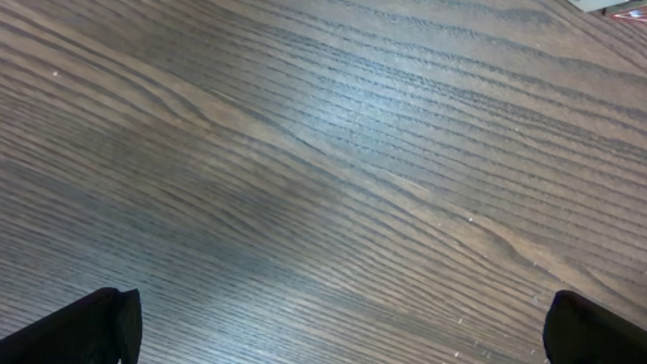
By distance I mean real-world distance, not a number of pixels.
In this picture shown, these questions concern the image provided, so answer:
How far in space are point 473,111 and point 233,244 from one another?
0.504 feet

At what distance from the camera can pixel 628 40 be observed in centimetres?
23.7

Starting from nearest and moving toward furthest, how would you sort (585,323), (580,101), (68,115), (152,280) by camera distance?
(585,323) → (68,115) → (152,280) → (580,101)

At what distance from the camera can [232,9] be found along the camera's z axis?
20.0 cm

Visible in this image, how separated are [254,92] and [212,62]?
0.084ft

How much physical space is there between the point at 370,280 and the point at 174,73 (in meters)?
0.15

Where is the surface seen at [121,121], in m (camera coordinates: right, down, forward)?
(-0.100, -0.030, 0.202)

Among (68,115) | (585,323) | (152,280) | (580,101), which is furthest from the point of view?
(580,101)

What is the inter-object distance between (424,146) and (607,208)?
132mm

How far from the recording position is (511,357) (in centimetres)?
26.7

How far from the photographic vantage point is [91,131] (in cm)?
20.0

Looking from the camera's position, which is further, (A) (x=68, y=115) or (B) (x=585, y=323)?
(A) (x=68, y=115)

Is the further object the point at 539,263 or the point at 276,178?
the point at 539,263

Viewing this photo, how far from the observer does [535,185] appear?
0.25m

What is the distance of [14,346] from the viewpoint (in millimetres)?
66

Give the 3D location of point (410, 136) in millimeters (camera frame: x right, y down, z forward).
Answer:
(49, -25, 227)

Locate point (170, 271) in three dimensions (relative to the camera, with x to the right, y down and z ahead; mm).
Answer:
(-82, 47, 220)

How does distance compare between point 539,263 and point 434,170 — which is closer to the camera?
point 434,170

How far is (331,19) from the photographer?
20.9cm

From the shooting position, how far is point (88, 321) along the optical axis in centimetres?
8.0

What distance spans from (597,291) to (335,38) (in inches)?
9.28

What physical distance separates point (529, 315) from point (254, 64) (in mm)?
229

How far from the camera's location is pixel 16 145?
7.72 inches
